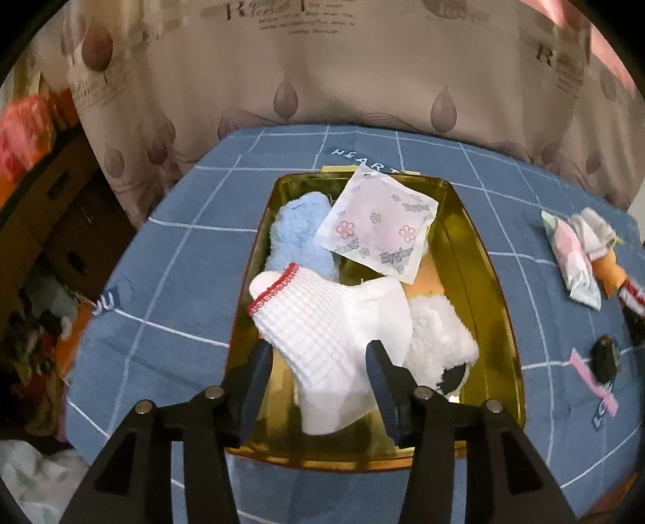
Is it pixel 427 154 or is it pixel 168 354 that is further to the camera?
pixel 427 154

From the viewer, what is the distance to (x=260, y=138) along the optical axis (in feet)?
1.265

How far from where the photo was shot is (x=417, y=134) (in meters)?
0.367

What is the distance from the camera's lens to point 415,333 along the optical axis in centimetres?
13.0

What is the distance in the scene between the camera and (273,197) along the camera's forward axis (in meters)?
0.208

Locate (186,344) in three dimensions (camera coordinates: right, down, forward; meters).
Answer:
(-0.111, 0.056, 0.182)

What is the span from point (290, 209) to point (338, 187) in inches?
2.09

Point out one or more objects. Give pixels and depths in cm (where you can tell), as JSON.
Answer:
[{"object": "blue fuzzy sock", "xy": [298, 238], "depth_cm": 19.1}, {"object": "white sock", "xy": [334, 322]}, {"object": "gold tray", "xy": [479, 258], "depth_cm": 16.1}]

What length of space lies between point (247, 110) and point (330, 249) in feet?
1.294

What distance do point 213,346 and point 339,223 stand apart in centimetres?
14.0

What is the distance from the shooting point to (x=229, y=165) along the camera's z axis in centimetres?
33.5

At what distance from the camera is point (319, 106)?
363mm

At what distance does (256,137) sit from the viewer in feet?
1.284

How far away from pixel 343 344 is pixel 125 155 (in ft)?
1.966

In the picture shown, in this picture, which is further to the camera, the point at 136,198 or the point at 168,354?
the point at 136,198

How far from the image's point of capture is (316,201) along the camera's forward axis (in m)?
0.209

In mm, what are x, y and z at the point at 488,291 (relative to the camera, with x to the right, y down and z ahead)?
(124, 10, 149)

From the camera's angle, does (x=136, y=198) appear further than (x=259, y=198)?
Yes
